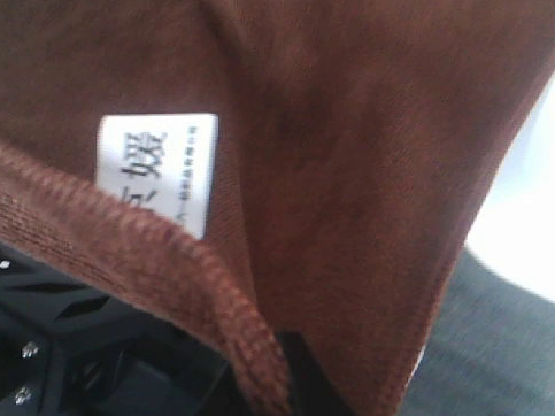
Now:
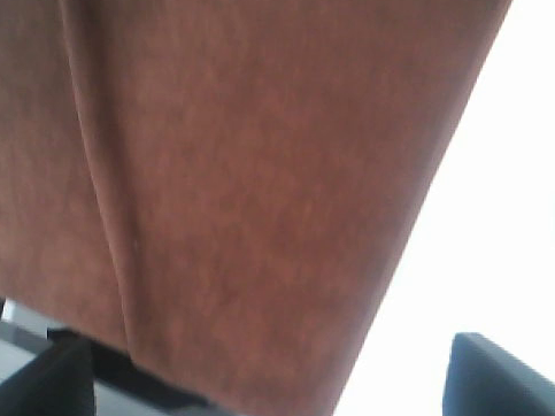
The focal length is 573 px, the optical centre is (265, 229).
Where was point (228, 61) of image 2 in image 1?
out of view
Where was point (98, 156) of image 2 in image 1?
out of view
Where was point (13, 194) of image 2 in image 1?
out of view
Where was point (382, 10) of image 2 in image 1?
out of view
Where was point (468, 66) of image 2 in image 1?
out of view
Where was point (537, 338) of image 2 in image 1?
out of view
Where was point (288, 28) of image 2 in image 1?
out of view
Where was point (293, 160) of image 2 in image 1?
out of view
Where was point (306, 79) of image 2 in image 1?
out of view
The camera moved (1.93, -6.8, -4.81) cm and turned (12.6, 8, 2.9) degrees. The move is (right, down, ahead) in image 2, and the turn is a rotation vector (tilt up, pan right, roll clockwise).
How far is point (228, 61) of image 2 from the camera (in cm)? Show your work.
In image 1: out of view, so can't triangulate
Depth ≈ 28.7 cm
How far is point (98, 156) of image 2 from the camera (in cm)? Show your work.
In image 1: out of view, so can't triangulate
Depth ≈ 30.8 cm
